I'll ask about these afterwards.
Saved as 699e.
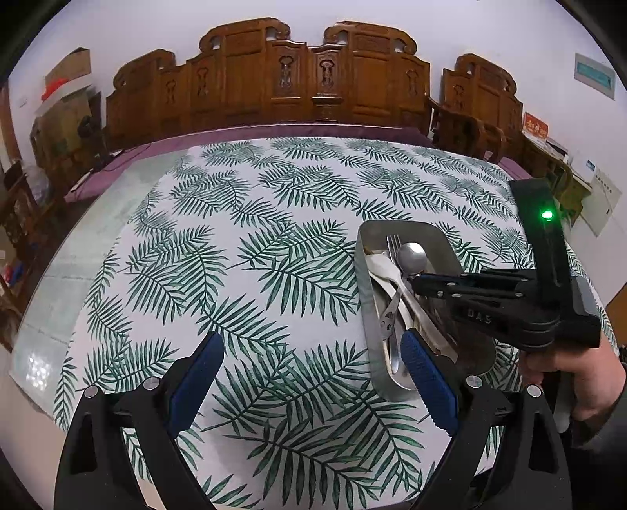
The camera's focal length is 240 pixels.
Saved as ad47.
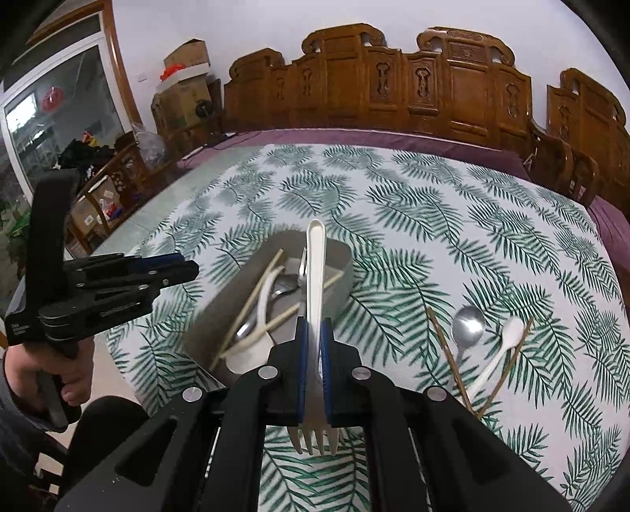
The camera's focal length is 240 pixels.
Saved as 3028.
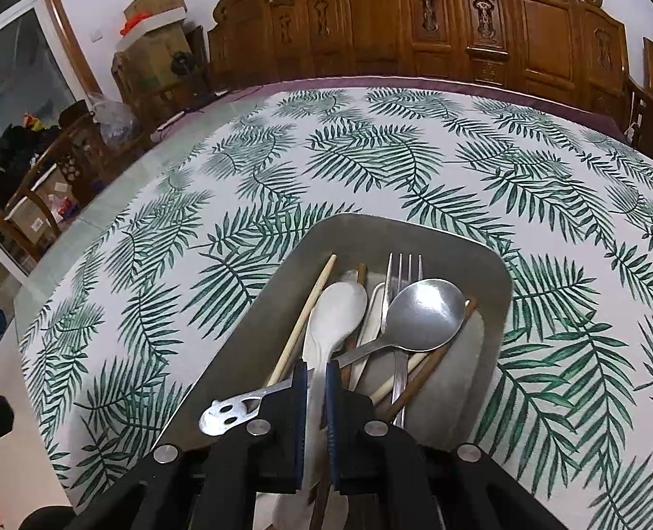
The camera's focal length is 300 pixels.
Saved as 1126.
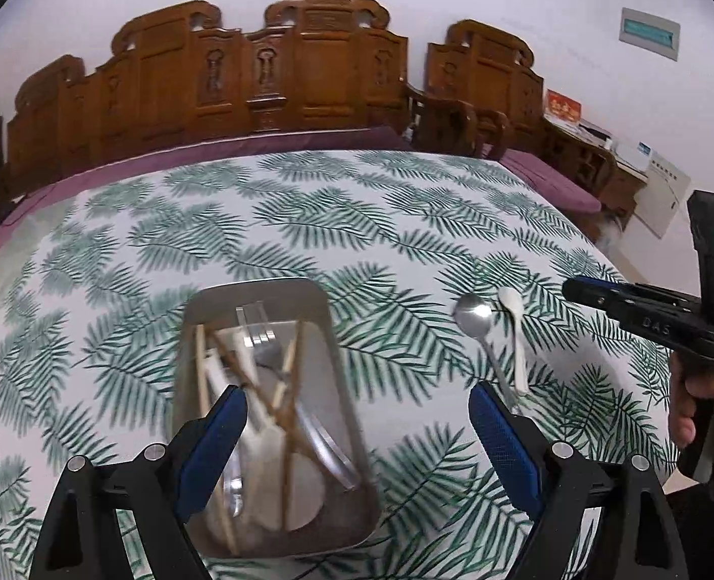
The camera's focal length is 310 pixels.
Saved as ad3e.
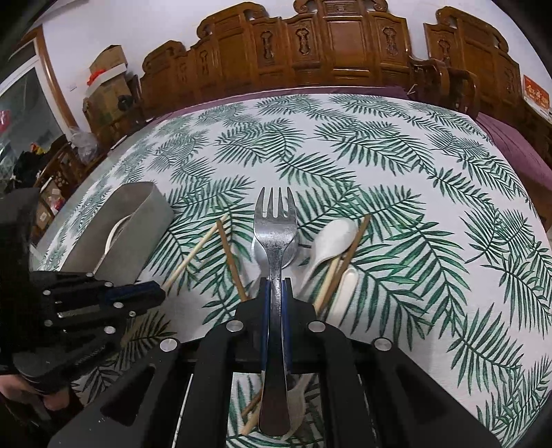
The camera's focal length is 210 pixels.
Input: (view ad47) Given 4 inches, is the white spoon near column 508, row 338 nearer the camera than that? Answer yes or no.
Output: no
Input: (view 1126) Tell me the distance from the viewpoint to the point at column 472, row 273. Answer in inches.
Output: around 14.8 inches
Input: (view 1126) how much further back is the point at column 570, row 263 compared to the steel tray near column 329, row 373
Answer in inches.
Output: around 6.8 inches
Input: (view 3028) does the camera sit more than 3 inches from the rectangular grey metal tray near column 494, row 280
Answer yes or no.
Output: yes
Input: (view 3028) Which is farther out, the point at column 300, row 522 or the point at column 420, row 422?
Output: the point at column 420, row 422
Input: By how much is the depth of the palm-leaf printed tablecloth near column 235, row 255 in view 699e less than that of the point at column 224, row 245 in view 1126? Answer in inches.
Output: 2.0 inches
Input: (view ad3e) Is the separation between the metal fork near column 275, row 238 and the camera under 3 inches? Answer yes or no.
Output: no
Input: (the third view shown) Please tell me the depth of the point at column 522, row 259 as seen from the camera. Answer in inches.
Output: around 7.9 inches
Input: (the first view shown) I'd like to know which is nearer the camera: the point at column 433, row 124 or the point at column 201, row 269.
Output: the point at column 201, row 269
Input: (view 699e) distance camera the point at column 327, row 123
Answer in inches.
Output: around 44.3 inches
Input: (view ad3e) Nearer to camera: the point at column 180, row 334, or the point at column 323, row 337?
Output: the point at column 323, row 337
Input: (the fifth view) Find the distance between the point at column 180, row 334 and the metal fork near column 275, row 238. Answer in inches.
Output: around 4.9 inches
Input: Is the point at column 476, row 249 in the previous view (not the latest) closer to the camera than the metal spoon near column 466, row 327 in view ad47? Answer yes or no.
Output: no
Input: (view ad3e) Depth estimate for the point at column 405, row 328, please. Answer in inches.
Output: around 5.0 inches
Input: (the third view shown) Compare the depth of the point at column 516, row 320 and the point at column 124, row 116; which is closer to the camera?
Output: the point at column 516, row 320
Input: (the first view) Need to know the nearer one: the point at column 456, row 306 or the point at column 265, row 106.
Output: the point at column 456, row 306
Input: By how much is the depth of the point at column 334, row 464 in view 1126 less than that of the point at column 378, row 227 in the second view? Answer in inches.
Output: 7.4 inches
